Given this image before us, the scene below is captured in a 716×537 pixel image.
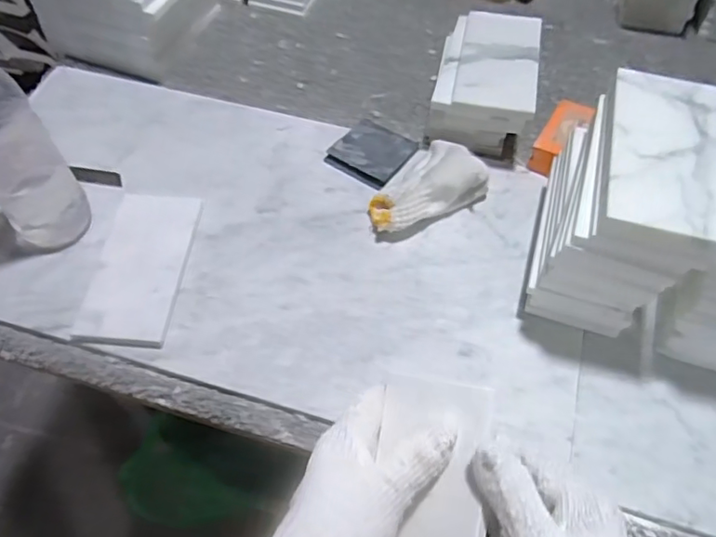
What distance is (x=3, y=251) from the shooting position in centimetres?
52.6

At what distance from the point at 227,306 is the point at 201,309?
22mm

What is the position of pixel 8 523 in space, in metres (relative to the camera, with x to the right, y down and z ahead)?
(-0.688, 0.503, 1.153)

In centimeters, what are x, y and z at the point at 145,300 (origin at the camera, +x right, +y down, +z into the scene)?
(-17.9, 2.7, 49.4)

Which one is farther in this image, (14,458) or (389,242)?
(14,458)

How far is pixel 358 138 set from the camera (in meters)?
0.607

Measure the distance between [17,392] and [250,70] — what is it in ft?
3.519

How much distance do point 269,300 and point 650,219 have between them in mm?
301

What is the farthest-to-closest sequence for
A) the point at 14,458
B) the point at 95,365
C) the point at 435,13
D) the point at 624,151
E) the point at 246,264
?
the point at 14,458, the point at 435,13, the point at 246,264, the point at 95,365, the point at 624,151

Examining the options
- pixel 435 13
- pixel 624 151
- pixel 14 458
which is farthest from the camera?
pixel 14 458

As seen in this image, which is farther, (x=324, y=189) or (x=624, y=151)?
(x=324, y=189)

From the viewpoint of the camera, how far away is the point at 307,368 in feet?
1.535

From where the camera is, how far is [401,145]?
0.603m

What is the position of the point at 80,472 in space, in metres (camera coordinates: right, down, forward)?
(-0.553, 0.407, 1.166)

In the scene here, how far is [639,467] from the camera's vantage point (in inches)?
16.75

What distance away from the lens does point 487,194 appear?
1.870 ft

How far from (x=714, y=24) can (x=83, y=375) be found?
2.670ft

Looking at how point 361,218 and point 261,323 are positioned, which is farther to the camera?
point 361,218

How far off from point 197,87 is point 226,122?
8.5 cm

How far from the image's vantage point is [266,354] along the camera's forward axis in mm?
473

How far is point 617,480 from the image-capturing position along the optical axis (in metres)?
0.422

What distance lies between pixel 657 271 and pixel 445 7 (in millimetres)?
510

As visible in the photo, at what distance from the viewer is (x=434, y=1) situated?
77.9 cm
